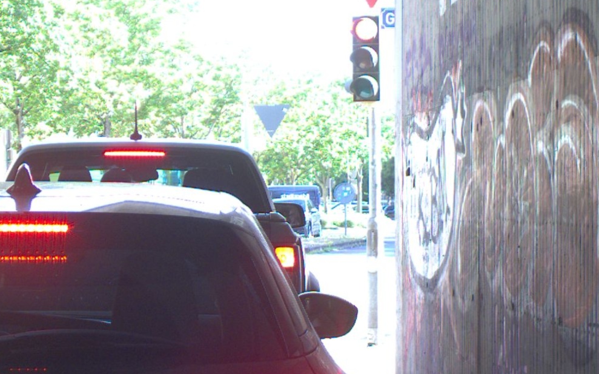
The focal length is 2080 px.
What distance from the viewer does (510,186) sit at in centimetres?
1155

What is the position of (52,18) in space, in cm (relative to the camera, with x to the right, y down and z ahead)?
(-664, -451, 5577)

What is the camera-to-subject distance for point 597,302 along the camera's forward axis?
915cm

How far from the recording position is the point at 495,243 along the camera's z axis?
12017mm

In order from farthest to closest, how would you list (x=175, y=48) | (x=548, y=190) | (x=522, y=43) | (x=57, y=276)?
1. (x=175, y=48)
2. (x=522, y=43)
3. (x=548, y=190)
4. (x=57, y=276)

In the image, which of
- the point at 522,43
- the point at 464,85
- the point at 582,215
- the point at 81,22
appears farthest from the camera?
the point at 81,22

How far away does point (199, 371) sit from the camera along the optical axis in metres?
4.41

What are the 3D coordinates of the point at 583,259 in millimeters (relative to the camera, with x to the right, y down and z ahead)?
(1293, 328, 9521)

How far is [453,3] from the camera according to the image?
45.3 ft

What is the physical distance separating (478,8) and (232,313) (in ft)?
27.2

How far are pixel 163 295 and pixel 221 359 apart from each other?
0.85 ft

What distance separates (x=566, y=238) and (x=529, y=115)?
120 cm

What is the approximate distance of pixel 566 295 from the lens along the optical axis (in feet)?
32.6

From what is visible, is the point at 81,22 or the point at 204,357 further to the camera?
the point at 81,22

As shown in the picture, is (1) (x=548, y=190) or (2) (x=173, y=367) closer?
(2) (x=173, y=367)

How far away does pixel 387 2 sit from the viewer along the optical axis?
19.7 m

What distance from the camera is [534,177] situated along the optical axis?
10.8 metres

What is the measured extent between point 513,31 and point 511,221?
3.39ft

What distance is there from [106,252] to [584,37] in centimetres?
517

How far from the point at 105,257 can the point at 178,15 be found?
7161cm

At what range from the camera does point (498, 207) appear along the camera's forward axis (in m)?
11.9

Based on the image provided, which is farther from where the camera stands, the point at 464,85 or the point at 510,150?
the point at 464,85

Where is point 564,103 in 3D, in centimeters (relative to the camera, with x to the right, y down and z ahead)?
(126, -40, 998)
